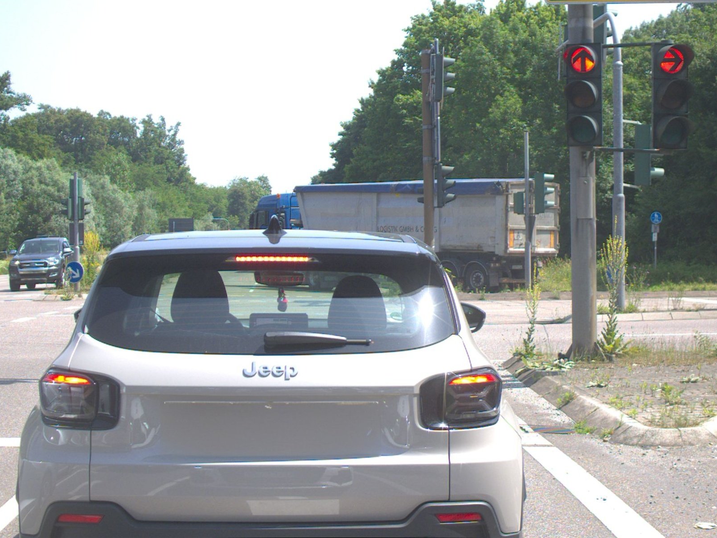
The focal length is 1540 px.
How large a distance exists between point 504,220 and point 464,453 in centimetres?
4446

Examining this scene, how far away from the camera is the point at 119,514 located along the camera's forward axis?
194 inches

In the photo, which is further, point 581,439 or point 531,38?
point 531,38

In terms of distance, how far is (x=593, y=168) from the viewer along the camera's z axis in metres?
63.8

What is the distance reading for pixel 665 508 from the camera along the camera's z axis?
893 centimetres

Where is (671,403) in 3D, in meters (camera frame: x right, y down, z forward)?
(2.64, 1.12, 12.99)

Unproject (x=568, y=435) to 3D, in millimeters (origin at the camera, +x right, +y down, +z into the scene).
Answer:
(1683, 1319, 12320)

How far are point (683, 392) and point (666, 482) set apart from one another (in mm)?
3220

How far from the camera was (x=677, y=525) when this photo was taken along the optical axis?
8358 millimetres

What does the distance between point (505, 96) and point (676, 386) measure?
185 feet

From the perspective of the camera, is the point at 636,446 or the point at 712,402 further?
the point at 712,402

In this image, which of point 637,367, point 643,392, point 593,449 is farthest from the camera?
point 637,367

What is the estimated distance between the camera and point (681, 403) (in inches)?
505

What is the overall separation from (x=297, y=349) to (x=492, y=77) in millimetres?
63348

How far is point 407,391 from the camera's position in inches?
195

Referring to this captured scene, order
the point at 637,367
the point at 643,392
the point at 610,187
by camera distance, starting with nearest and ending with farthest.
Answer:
the point at 643,392 < the point at 637,367 < the point at 610,187

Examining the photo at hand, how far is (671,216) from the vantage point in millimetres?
56609

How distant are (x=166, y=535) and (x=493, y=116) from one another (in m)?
66.5

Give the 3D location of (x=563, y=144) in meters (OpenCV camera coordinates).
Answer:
(8.46, -5.12, 63.41)

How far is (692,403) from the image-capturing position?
503 inches

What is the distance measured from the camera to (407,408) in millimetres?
4943

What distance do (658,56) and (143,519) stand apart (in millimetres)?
76468

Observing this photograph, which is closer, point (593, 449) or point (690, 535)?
point (690, 535)
